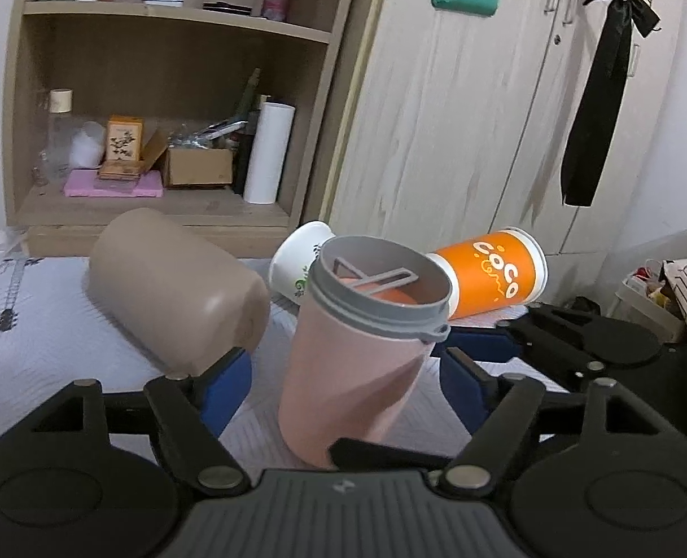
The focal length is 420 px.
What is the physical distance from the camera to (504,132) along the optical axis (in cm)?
74.7

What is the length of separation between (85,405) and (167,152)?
2.274 ft

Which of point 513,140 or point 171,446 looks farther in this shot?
point 513,140

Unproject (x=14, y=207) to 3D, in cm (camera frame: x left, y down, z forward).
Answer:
(50.3, -10.3, 49.4)

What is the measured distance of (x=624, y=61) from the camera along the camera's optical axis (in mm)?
630

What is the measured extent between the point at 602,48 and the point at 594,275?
91.2cm

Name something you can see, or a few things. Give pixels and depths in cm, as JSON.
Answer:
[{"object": "wardrobe", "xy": [477, 135], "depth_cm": 72.1}, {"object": "pink cup", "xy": [353, 355], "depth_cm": 16.4}, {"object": "brown cup", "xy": [178, 287], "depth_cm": 21.6}]

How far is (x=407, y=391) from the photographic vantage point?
0.185 m

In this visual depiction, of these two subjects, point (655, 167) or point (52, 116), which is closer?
point (52, 116)

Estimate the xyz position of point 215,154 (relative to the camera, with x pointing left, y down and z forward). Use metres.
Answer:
(0.231, -0.223, 0.712)

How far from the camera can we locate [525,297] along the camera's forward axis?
1.322 feet

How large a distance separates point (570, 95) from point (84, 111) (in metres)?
1.039

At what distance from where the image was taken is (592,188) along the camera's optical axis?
30.13 inches

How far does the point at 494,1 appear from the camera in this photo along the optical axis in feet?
1.830

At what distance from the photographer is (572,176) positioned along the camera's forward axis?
766 millimetres

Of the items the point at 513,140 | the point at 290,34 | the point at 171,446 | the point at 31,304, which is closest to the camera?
the point at 171,446

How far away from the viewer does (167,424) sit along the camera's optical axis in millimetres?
75

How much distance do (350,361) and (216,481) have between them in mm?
111
